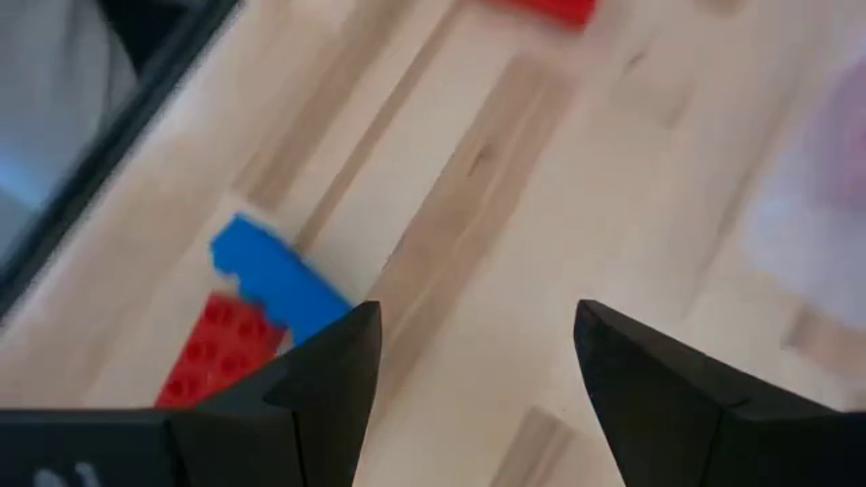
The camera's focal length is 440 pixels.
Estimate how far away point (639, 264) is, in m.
0.21
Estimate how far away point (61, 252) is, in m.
0.21
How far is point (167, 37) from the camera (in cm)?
23.1
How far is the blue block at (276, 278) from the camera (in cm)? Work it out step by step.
Physical size ≈ 2.5 cm
Edge pixels: (255, 302), (298, 255)
Size in the image = √((298 − 255)² + (302 − 255)²) = 64 px
Depth = focal length × physical size / size in the image = 440 × 2.5 / 64 = 17.2 cm
